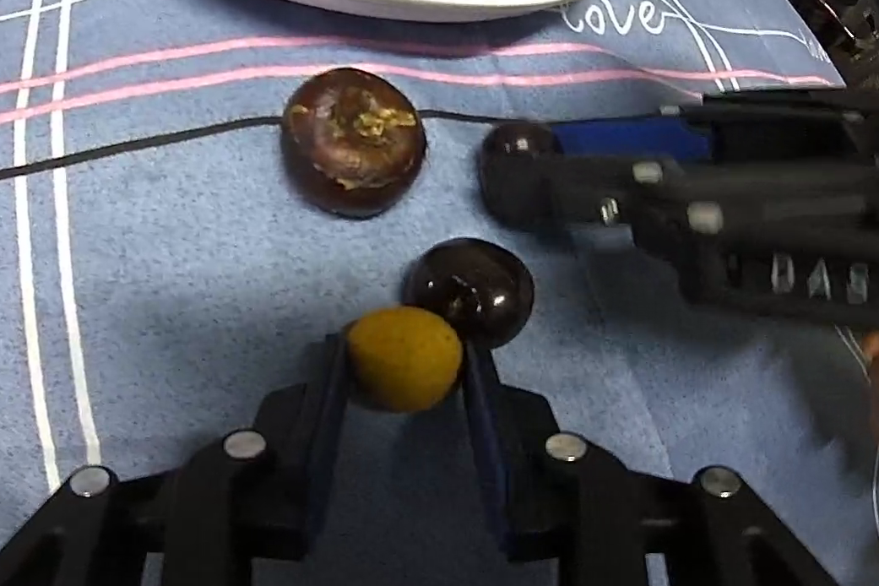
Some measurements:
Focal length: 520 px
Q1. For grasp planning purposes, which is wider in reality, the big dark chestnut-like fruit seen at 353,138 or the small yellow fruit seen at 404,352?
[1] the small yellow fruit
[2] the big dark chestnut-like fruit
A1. [2]

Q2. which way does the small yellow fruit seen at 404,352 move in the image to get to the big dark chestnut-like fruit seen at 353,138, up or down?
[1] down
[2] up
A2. [2]

